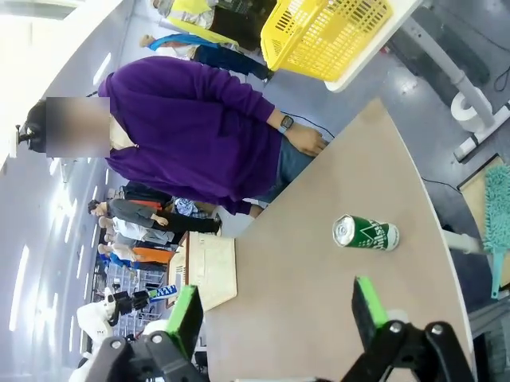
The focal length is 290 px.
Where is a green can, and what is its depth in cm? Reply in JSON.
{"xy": [366, 233], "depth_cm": 42.9}
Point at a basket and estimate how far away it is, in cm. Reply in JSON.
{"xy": [209, 270], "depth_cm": 106.6}
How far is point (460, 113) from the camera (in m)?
1.005
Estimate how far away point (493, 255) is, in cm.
63.5
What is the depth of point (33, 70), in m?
2.475
